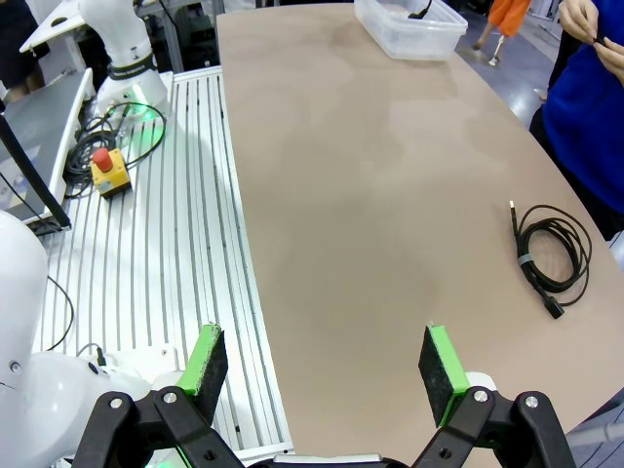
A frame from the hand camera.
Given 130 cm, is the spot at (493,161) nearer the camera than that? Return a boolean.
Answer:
True
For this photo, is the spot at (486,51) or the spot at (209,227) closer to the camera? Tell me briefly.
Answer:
The spot at (209,227), it seems.
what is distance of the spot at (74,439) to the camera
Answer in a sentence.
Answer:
The camera is 22.5 cm from the spot at (74,439).
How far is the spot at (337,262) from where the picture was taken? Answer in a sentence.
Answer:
Its depth is about 44.7 cm.
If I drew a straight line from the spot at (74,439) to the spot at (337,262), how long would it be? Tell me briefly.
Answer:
36.2 cm or so.
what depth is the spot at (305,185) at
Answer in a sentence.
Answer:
It's 51.4 cm away.
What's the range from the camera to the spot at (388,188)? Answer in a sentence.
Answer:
That's 51.5 cm.
